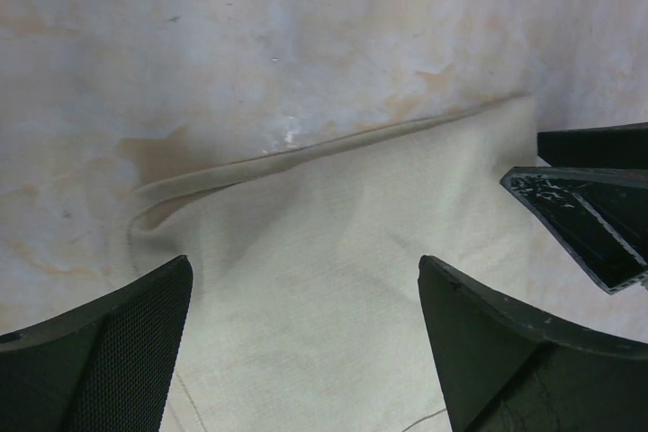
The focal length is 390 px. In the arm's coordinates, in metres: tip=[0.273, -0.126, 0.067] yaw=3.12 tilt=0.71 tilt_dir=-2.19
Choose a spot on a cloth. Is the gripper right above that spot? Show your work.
Cloth: at (305, 240)
Where the gripper would land: (258, 225)
Offset right in the image ≈ 0.026 m
Offset up in the image ≈ -0.012 m
Image right, in the arm's axes = (cos(yaw), sin(yaw)) = (cos(3.12), sin(3.12)) = (-1.000, 0.022)
Image up, in the arm's axes = (-sin(yaw), cos(yaw)) = (-0.022, -1.000)
Move = offset right × image right + offset up × image up = 0.026 × (-1.000, 0.022) + (-0.012) × (-0.022, -1.000) = (-0.026, 0.013) m
New position = tip + move = (0.273, -0.126) + (-0.026, 0.013) = (0.247, -0.113) m
Distance to move = √((-0.026)² + 0.013²) = 0.029 m
Lined up (within 0.02 m)? 0.029 ≥ 0.02, so no
